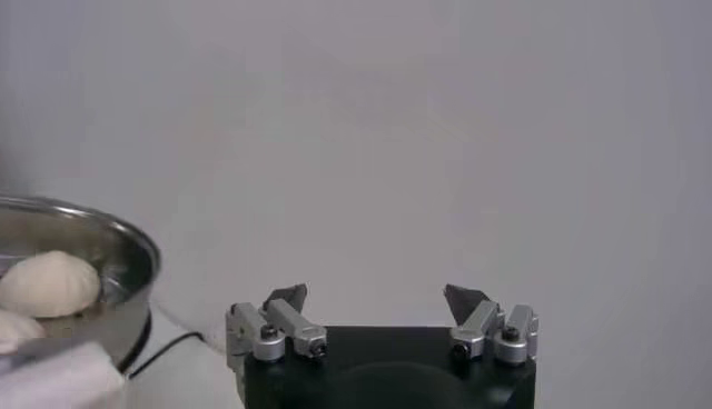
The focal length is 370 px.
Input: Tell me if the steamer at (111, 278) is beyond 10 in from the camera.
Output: Yes.
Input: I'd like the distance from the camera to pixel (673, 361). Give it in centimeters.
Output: Its depth is about 33.7 cm.
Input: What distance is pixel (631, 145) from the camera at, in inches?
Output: That's 13.3 in.
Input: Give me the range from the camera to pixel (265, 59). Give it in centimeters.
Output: 48.5 cm or so.
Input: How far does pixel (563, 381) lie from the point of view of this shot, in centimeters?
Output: That's 37.9 cm.
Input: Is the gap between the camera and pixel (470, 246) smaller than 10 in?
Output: No.
